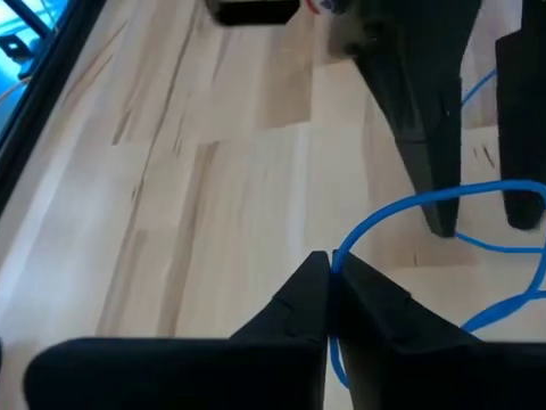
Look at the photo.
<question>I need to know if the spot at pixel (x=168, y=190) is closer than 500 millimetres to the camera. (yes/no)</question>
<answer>Yes.</answer>
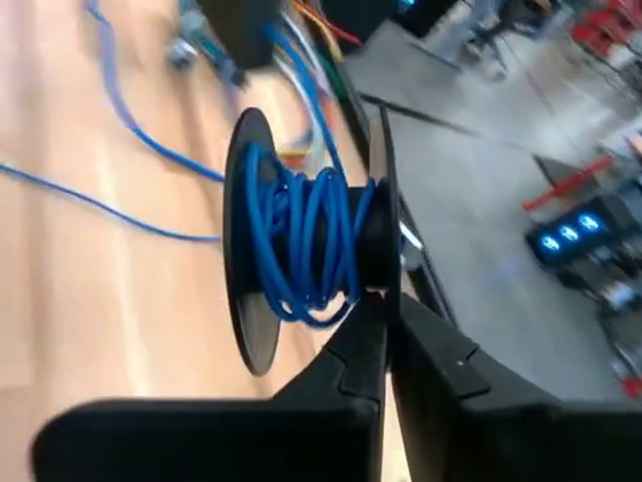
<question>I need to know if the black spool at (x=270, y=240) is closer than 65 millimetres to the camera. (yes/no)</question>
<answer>No.</answer>
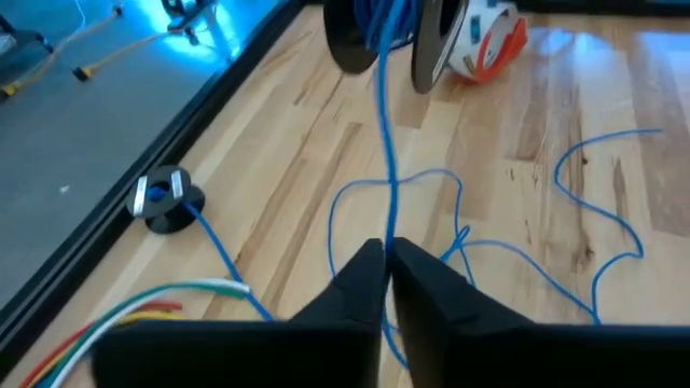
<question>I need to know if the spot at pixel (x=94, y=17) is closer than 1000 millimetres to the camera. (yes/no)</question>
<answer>No.</answer>
